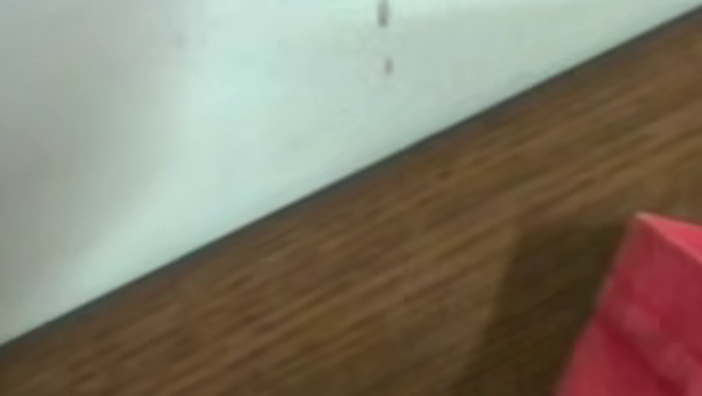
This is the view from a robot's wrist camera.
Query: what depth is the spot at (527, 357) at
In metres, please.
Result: Roughly 0.132 metres
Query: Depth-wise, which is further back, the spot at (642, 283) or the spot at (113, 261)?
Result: The spot at (113, 261)
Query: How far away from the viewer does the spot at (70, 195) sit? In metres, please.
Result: Roughly 0.136 metres
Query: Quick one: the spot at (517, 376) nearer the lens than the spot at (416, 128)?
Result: Yes
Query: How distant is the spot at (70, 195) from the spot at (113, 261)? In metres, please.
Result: Roughly 0.021 metres
